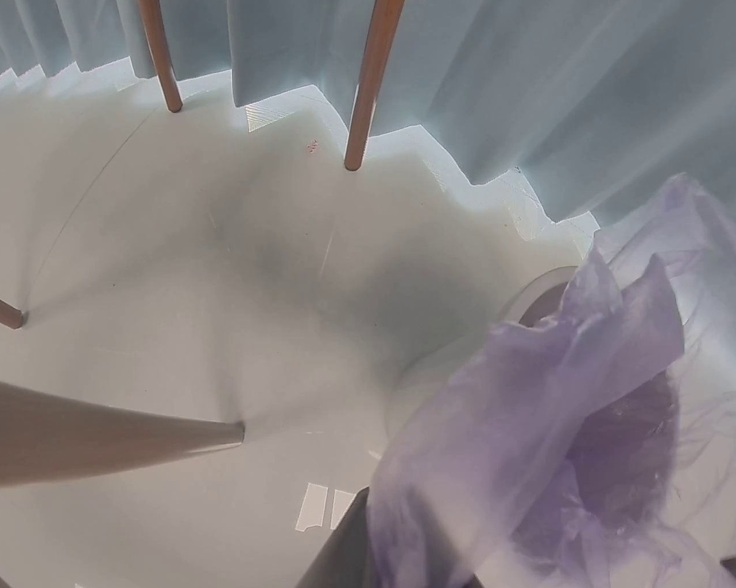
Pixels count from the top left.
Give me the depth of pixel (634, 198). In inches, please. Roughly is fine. ~17 inches
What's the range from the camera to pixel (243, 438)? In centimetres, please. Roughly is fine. ~30 centimetres
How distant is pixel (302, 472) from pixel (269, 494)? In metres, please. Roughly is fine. ~0.05 metres
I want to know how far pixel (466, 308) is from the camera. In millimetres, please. ~425 millimetres
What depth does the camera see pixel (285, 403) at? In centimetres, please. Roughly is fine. ~33 centimetres
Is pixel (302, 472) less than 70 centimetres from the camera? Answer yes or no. Yes
